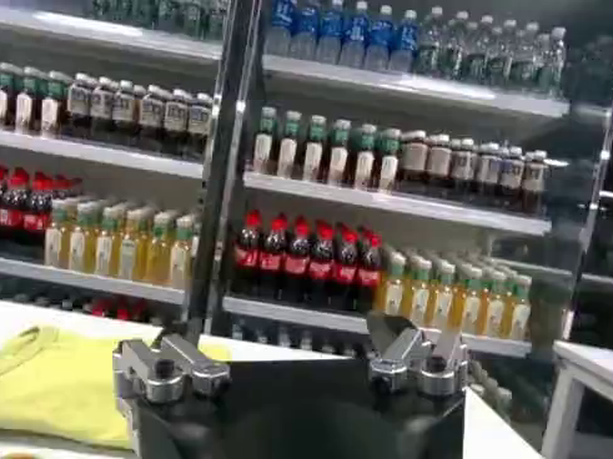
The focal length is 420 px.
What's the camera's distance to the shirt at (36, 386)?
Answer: 1.3 feet
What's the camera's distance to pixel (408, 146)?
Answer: 4.0 feet
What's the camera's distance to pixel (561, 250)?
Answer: 3.9 feet
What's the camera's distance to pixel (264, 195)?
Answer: 4.8 feet
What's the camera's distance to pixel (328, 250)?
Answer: 4.0 feet
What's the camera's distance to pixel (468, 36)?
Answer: 4.1 feet
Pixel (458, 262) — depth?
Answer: 4.2 feet
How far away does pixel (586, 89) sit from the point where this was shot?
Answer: 4.0 feet
